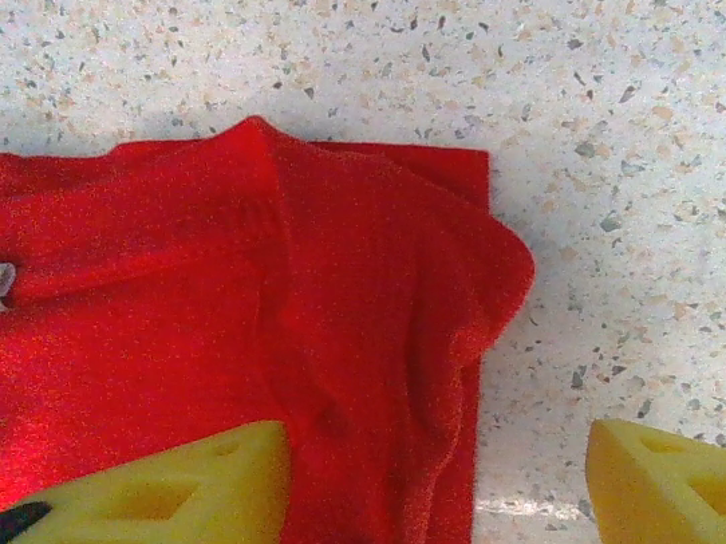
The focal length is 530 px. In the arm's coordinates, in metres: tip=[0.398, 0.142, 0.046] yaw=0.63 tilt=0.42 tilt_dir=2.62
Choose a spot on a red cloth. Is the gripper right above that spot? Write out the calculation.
Red cloth: pixel (239, 276)
Spot straight below the gripper: (457, 400)
Error right in the picture ≈ -0.056 m
Error up in the picture ≈ 0.026 m
Picture right, in the arm's axes = (cos(yaw), sin(yaw)) = (cos(0.63), sin(0.63)) = (0.808, 0.589)
Picture up, in the arm's axes = (-sin(yaw), cos(yaw)) = (-0.589, 0.808)
Move = error right × picture right + error up × picture up = -0.056 × (0.808, 0.589) + 0.026 × (-0.589, 0.808) = (-0.061, -0.012) m
Goal = tip + move = (0.398, 0.142) + (-0.061, -0.012) = (0.337, 0.130) m
Length of the move = √((-0.061)² + (-0.012)²) = 0.062 m
Lined up (within 0.02 m)? 0.062 ≥ 0.02, so no
